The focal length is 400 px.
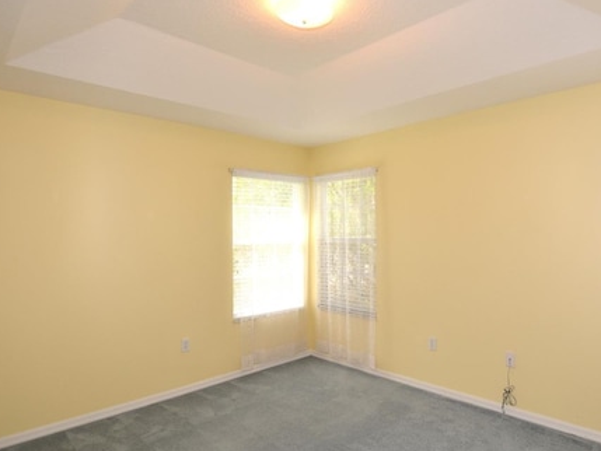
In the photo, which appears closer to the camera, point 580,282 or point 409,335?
point 580,282

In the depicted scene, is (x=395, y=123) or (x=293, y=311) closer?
(x=395, y=123)

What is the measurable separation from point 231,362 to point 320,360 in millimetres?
964

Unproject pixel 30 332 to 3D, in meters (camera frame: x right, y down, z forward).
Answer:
(-1.83, 0.74, 3.11)

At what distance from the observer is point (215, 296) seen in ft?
13.1

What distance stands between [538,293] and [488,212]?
72cm

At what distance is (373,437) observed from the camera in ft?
8.92

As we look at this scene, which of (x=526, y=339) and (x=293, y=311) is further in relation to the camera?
(x=293, y=311)

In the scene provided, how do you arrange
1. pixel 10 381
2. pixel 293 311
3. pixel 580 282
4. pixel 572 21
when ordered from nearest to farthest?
pixel 572 21, pixel 580 282, pixel 10 381, pixel 293 311

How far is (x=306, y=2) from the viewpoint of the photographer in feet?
6.40

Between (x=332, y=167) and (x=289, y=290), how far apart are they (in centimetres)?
145

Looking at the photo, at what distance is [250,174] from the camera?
165 inches

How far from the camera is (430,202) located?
3460 millimetres

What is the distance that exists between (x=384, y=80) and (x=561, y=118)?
1.31m

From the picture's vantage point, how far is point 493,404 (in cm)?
297

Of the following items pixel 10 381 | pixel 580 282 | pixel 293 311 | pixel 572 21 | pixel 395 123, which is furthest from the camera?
pixel 293 311

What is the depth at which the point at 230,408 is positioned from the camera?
133 inches

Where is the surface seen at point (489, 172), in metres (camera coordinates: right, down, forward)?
(1.52, -0.42, 3.02)

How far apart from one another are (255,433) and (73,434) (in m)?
1.27

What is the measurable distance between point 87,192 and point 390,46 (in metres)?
2.50

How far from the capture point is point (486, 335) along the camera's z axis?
3044 millimetres

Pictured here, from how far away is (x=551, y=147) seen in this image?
2.65m

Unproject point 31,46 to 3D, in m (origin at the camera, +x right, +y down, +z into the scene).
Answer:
(-1.49, -1.01, 2.50)
